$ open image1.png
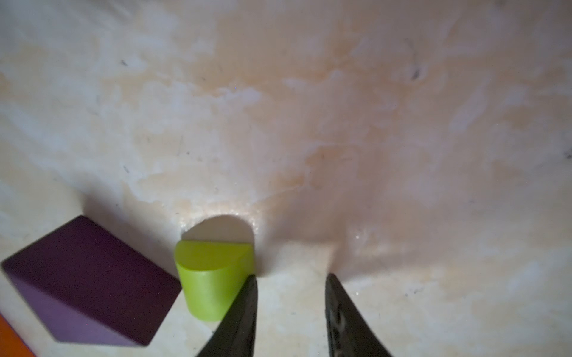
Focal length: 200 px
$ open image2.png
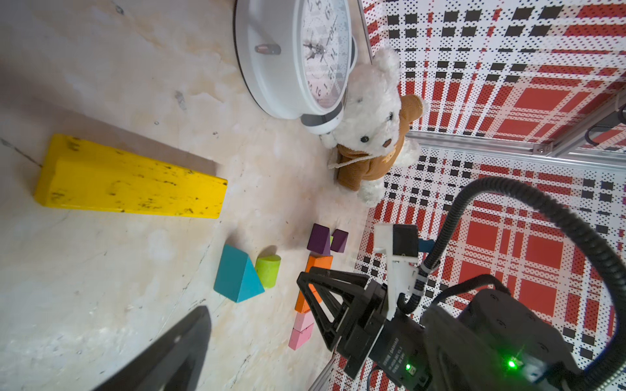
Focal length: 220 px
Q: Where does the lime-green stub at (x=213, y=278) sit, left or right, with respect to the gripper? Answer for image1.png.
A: left
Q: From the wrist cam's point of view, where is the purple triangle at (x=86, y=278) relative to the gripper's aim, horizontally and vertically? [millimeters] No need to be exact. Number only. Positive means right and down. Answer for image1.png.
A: [-83, -16]
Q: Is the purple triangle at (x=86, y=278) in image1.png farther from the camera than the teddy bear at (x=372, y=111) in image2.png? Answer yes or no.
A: no
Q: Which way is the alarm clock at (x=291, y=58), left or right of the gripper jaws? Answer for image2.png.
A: left
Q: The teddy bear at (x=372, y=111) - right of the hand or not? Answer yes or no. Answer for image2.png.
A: yes
